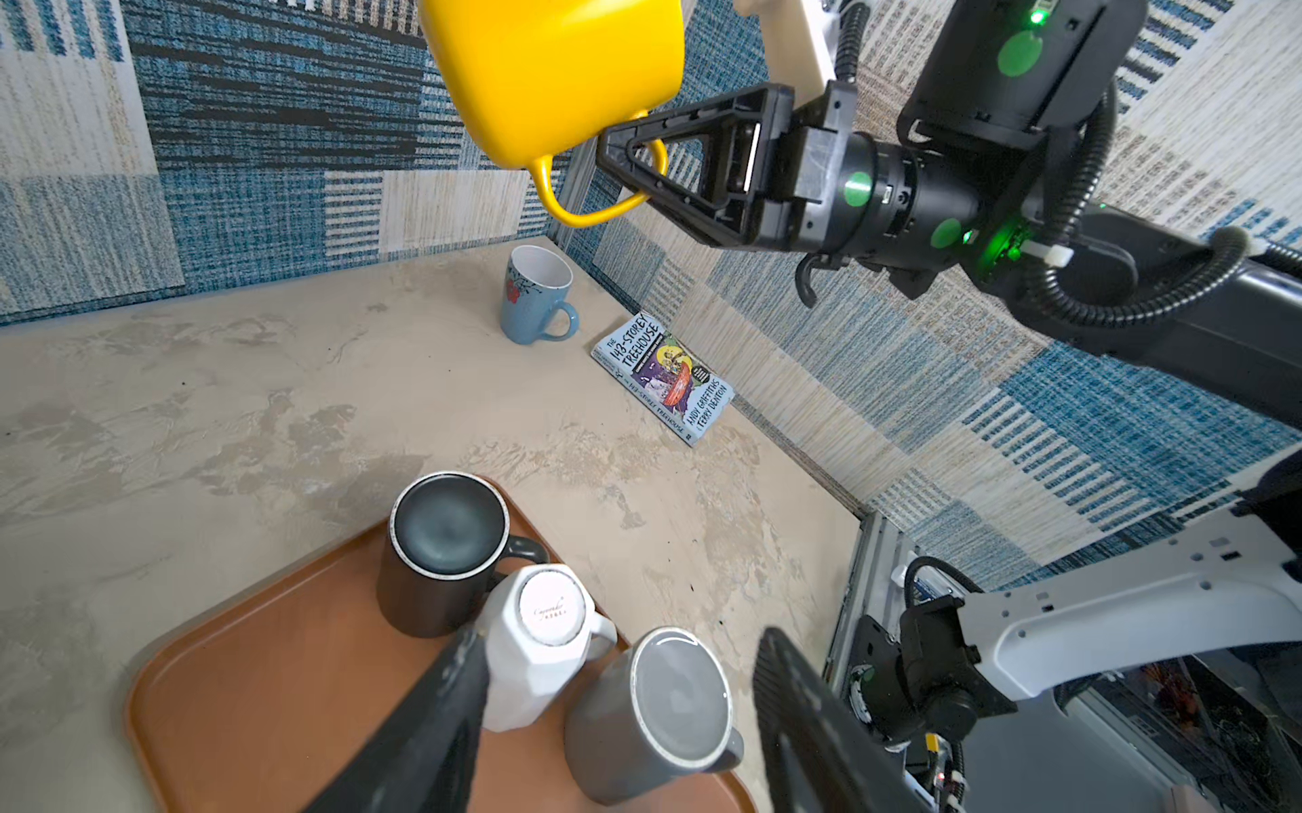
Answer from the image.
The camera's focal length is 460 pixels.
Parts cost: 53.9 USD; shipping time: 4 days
<question>Give your best guess for how wide the flowered blue mug at column 537, row 296 is. Report lengths in centimetres.</question>
<answer>8.5cm</answer>
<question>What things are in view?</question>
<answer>Mugs, a tray, a book, robot arms, a table, patterned fabric</answer>
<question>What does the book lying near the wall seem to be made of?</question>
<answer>Paper and card</answer>
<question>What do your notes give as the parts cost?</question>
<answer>53.9 USD</answer>
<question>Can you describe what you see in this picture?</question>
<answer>A black robot arm holds a yellow mug by its handle above a table with a brown tray of upside-down mugs, a blue flowered mug and a book, with patterned blue and cream fabric behind.</answer>
